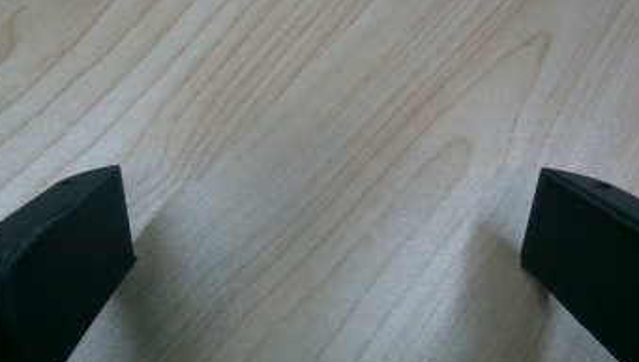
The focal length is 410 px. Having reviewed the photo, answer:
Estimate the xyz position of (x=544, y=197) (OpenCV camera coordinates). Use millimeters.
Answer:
(44, 3, 82)

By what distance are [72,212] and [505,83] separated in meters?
0.114

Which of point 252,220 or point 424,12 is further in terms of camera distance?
point 424,12

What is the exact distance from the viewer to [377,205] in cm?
10.2

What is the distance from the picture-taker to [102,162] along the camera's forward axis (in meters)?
0.102

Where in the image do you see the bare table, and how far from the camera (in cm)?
[319,141], 10.9 cm

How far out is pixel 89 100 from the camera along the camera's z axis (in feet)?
0.360

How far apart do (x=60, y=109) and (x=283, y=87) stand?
6.2cm

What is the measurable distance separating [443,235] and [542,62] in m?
0.065

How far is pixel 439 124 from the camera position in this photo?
113mm

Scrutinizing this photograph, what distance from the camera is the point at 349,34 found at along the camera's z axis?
124 mm

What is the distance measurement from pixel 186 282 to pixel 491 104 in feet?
0.309

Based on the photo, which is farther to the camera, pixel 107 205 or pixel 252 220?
pixel 252 220

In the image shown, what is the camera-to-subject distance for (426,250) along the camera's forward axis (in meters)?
0.098

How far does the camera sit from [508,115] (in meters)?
0.116

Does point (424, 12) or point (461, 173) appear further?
point (424, 12)

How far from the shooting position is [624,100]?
0.120 meters

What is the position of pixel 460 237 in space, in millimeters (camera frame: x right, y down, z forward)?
(34, 14, 100)
